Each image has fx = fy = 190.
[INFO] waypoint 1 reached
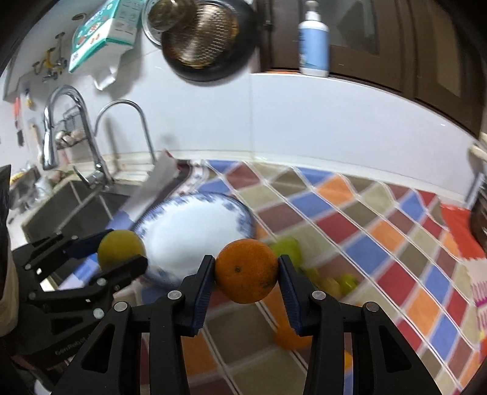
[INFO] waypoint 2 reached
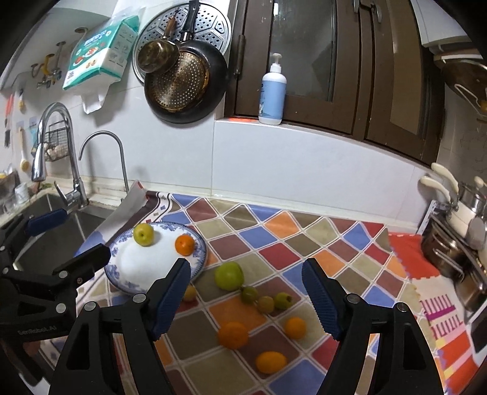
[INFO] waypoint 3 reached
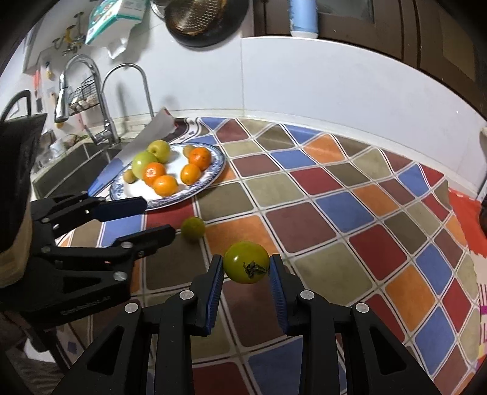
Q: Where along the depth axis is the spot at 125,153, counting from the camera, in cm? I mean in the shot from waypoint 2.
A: 48.4
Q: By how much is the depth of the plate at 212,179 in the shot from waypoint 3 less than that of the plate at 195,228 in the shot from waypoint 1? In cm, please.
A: 5.3
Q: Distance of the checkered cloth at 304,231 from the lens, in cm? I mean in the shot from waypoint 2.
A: 46.7
